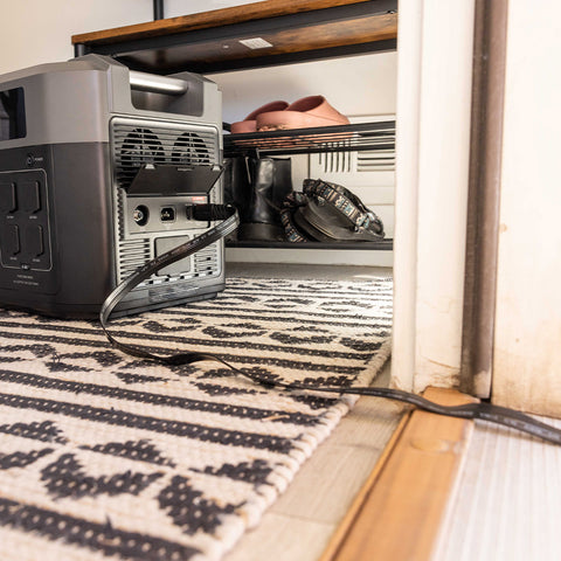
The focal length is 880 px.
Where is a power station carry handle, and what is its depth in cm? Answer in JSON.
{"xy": [157, 83], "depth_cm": 122.2}
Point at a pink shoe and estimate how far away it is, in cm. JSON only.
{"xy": [302, 116], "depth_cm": 156.2}
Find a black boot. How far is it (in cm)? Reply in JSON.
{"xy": [258, 195], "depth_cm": 165.9}
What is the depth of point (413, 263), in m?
0.90
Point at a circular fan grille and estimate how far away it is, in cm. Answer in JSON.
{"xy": [140, 149], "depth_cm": 118.1}
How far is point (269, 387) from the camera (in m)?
0.93
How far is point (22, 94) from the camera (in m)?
1.16
